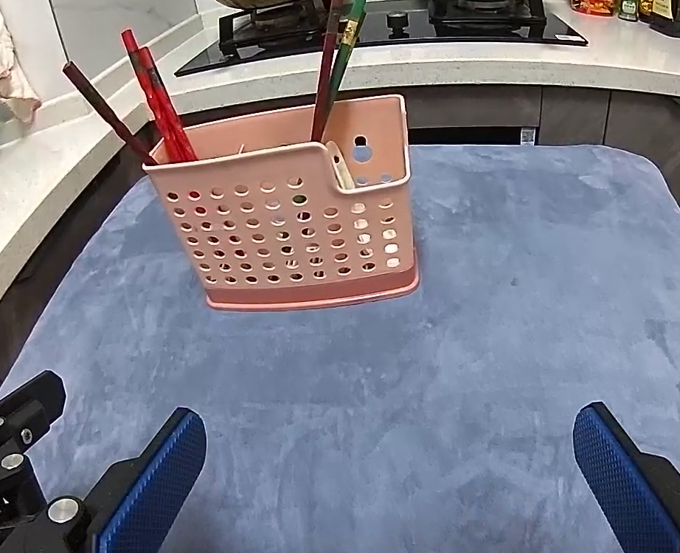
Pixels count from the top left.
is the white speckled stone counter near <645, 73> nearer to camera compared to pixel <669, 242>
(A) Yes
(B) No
B

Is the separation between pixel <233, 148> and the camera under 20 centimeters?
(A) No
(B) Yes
A

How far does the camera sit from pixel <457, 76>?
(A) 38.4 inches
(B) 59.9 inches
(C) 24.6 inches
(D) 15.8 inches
C

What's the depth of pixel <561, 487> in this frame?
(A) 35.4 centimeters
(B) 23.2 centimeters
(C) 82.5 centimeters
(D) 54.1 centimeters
B

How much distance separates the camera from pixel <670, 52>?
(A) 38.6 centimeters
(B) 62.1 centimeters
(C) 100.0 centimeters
B

